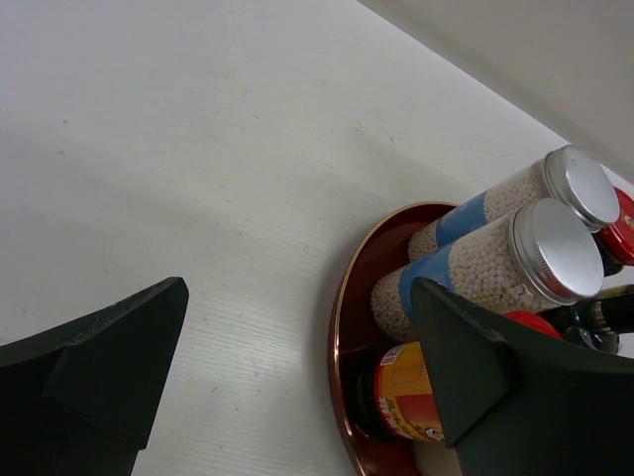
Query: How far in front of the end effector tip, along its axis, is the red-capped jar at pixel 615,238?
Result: Around 9.1cm
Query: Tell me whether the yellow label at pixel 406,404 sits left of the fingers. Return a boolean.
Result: False
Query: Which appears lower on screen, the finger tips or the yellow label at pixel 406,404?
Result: The yellow label at pixel 406,404
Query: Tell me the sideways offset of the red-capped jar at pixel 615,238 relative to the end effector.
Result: 21.9cm to the right
